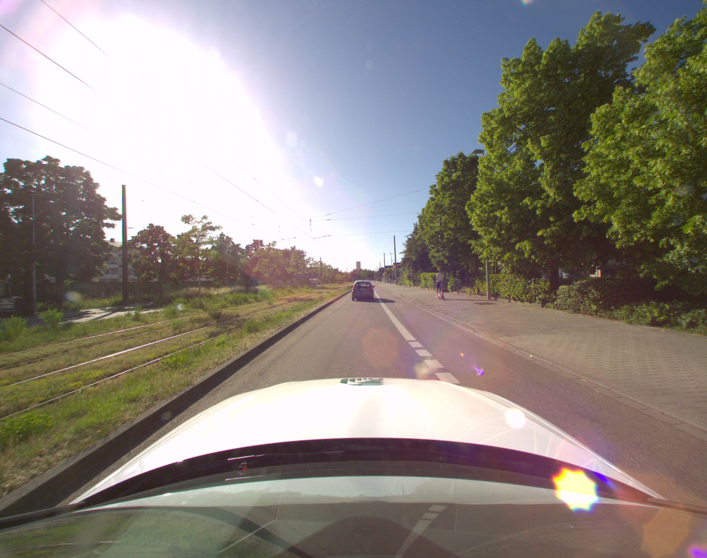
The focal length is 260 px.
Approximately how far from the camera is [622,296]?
8.26m

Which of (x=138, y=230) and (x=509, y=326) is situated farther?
(x=138, y=230)

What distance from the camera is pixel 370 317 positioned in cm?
1058

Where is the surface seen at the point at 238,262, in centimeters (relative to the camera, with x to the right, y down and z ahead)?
(-2319, -278, 5116)

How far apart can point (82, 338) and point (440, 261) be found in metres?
19.9

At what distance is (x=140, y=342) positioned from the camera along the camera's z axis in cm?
747

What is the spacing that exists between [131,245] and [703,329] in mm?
44437

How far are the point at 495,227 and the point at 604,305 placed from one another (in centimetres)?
490

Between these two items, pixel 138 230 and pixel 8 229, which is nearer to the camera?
pixel 8 229

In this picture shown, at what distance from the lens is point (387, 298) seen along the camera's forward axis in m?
20.6

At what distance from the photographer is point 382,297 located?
21569 millimetres

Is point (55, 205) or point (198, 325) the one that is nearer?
point (198, 325)

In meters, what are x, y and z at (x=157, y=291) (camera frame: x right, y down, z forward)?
(-28.19, 1.89, 37.11)

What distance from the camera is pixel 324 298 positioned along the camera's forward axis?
20205mm

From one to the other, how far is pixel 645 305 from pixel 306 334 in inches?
359

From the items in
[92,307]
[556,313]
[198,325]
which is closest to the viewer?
[556,313]

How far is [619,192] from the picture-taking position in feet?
19.9

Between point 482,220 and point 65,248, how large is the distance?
96.5 ft

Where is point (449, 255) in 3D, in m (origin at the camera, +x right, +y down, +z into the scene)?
(6.52, -1.54, 18.92)

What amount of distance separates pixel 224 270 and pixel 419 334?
49659mm

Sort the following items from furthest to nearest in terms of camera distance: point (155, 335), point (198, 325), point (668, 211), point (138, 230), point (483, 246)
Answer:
point (138, 230), point (483, 246), point (198, 325), point (155, 335), point (668, 211)

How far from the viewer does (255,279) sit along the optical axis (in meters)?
61.4

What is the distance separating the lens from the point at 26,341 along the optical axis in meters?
8.19
